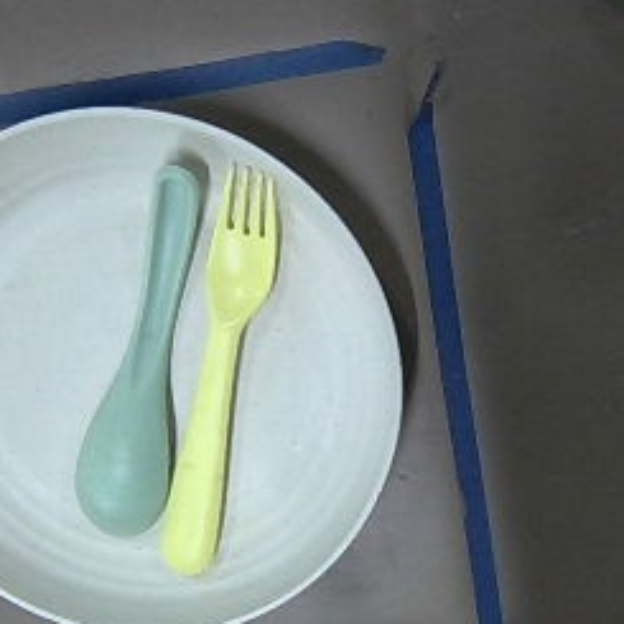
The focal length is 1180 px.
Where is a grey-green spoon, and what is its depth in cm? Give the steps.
Location: (123, 469)
Opposite edges: (113, 534), (174, 167)
Apparent size = √((174 - 113)² + (534 - 167)²) = 372 px
Real size ≈ 13.8 cm
Distance from the camera = focal length × real size / apparent size = 1180 × 13.8 / 372 = 43.8 cm
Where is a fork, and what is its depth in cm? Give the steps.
Location: (240, 268)
Opposite edges: (180, 570), (260, 173)
Apparent size = √((260 - 180)² + (570 - 173)²) = 405 px
Real size ≈ 15.1 cm
Distance from the camera = focal length × real size / apparent size = 1180 × 15.1 / 405 = 44.0 cm
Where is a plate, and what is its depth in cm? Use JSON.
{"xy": [3, 294], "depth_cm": 41.5}
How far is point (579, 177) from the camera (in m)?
0.41
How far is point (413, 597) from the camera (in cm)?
46.2
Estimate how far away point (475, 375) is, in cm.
43.5
